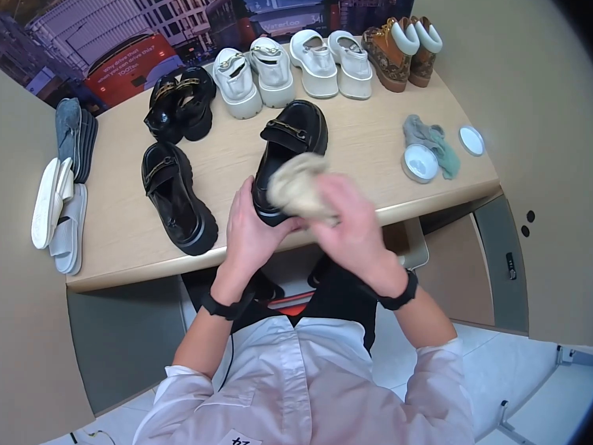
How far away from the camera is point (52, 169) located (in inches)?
14.63

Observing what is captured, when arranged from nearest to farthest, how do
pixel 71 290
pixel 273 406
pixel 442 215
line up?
pixel 273 406 → pixel 71 290 → pixel 442 215

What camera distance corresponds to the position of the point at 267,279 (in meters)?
1.056

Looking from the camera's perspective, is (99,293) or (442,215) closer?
(99,293)

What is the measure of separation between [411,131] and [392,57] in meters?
0.187

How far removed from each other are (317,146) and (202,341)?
0.399 m

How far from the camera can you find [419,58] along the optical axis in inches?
18.03

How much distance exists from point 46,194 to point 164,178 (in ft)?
1.188

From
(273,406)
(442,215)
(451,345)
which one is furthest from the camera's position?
(442,215)

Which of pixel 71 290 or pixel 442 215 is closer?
pixel 71 290

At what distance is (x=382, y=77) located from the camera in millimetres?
527

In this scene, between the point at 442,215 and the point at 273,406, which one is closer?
the point at 273,406

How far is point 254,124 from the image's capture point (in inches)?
20.07

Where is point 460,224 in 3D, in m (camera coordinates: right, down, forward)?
(0.647, 0.000, 0.798)

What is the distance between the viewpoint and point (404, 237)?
112.1 cm

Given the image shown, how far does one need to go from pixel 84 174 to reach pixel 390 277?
771 millimetres

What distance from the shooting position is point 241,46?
550mm

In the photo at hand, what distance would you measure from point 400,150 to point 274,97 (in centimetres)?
30.2

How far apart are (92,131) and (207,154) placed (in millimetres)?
439

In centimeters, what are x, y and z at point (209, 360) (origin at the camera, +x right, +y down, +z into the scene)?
(-14.2, 23.7, 35.0)

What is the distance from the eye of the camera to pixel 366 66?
0.444 m

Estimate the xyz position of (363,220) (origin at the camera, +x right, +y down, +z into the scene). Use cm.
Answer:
(8.4, -0.3, 29.8)

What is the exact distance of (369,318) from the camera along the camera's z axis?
1.852ft
